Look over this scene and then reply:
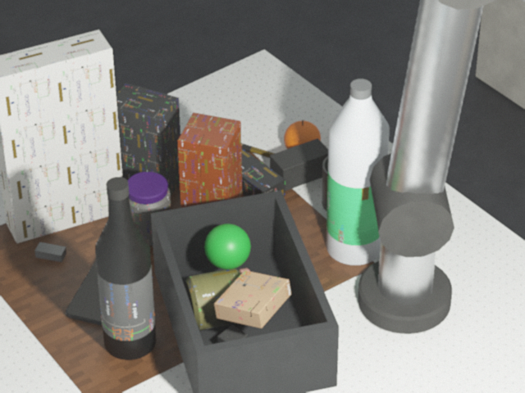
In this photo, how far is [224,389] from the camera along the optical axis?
227.8 centimetres

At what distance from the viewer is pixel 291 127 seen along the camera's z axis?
270.8cm

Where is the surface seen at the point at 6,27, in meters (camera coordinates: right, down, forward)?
(-0.634, -0.420, 4.087)

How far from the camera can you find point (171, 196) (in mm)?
2654

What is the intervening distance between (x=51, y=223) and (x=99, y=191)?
9.0cm

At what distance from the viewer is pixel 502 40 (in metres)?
3.78

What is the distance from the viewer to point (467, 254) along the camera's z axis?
2.55 meters

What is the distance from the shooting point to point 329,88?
3.89 m

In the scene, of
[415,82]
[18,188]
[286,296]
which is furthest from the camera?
[18,188]

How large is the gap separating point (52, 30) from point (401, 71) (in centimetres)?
87.1

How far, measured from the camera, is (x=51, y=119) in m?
2.45

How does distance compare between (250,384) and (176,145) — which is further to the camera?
(176,145)

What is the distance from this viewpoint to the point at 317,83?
3.90 metres

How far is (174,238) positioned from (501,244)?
0.51 metres

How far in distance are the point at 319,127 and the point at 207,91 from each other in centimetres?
21.9

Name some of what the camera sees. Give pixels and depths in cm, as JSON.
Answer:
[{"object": "pencil", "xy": [256, 151], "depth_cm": 272.9}]

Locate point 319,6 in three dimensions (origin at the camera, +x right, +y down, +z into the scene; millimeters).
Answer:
(144, -481, 4151)

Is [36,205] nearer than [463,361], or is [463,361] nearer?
[463,361]
